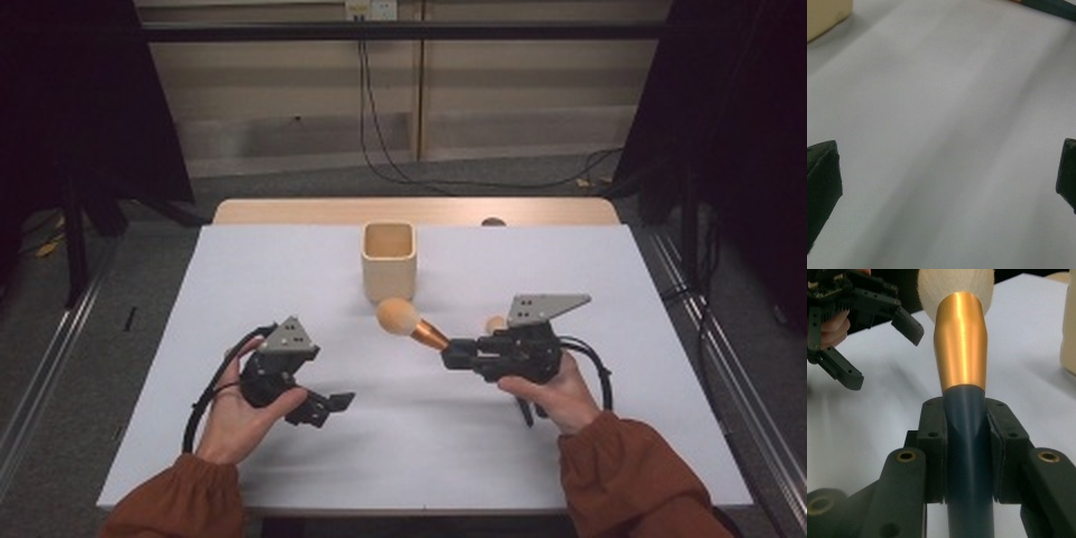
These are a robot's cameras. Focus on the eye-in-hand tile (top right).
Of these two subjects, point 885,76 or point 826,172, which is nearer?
point 826,172

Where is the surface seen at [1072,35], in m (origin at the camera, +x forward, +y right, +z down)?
(0.258, 0.133, -0.102)

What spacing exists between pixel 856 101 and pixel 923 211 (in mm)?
96

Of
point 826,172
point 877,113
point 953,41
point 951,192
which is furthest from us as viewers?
point 953,41

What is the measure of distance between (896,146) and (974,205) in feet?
0.210

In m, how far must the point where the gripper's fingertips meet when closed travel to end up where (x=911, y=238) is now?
0.060

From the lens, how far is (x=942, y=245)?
13.6 cm

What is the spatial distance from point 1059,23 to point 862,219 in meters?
0.273

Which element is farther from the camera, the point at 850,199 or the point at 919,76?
the point at 919,76

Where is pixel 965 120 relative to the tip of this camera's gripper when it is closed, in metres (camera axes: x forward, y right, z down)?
(0.071, 0.015, -0.017)

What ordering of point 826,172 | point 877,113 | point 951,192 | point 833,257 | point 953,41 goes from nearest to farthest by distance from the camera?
point 826,172
point 833,257
point 951,192
point 877,113
point 953,41

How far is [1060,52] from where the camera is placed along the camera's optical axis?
0.791 feet

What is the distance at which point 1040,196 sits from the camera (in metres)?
0.160

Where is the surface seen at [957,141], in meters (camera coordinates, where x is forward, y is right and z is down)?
(0.173, 0.011, 0.005)

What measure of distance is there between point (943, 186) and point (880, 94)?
8.6 centimetres

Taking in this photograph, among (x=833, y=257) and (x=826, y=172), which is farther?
(x=833, y=257)

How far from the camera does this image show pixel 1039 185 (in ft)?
0.539

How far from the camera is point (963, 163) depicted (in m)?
0.165

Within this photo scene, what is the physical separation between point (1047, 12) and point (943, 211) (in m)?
0.248

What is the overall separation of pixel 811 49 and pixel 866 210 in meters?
0.149

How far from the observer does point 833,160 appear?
0.085m

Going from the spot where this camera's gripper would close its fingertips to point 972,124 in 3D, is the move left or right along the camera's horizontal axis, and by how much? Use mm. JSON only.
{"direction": "right", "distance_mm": 20}

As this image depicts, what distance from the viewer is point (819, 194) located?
0.248 feet

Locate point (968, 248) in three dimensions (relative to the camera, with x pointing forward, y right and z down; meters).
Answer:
(0.138, 0.015, 0.064)

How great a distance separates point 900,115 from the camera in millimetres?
178

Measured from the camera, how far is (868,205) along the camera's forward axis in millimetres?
142

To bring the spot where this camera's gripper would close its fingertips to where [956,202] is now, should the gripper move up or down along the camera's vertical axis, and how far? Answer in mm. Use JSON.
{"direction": "down", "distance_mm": 35}
